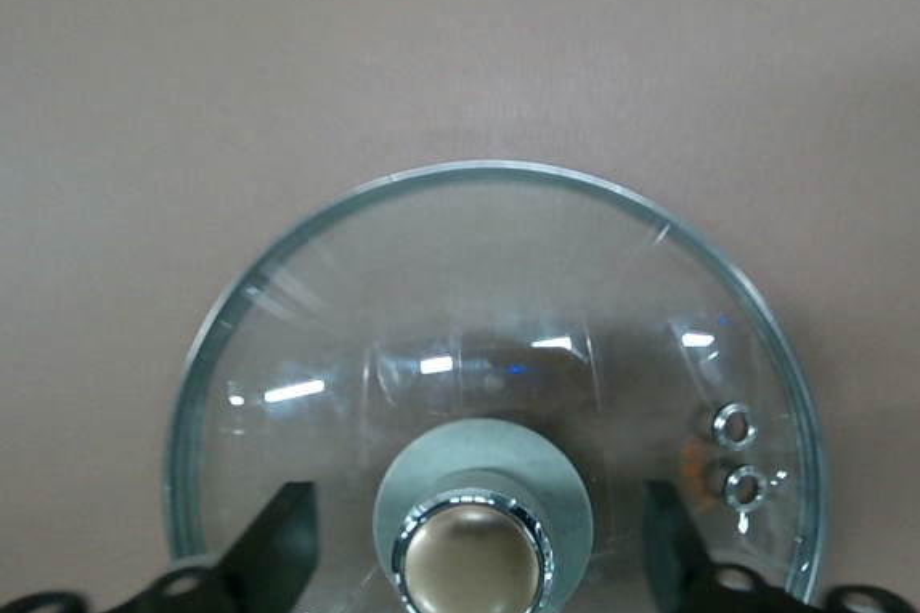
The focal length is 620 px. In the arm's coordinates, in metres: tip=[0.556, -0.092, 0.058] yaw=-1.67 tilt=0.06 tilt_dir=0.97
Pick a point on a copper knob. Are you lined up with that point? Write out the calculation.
Copper knob: at (474, 568)
Where the gripper would land: (482, 490)
Gap right in the picture ≈ -0.002 m
Gap up in the picture ≈ -0.020 m
Picture right, in the arm's axes = (cos(yaw), sin(yaw)) = (cos(-1.67), sin(-1.67)) = (-0.099, -0.995)
Picture up, in the arm's axes = (-sin(yaw), cos(yaw)) = (0.995, -0.099)
Move = gap right × picture right + gap up × picture up = -0.002 × (-0.099, -0.995) + (-0.020) × (0.995, -0.099) = (-0.020, 0.004) m
Target = tip + move = (0.556, -0.092) + (-0.020, 0.004) = (0.536, -0.088) m
Distance to move = √((-0.020)² + 0.004²) = 0.02040 m
Lined up (within 0.02 m)? 0.02040 ≥ 0.02, so no
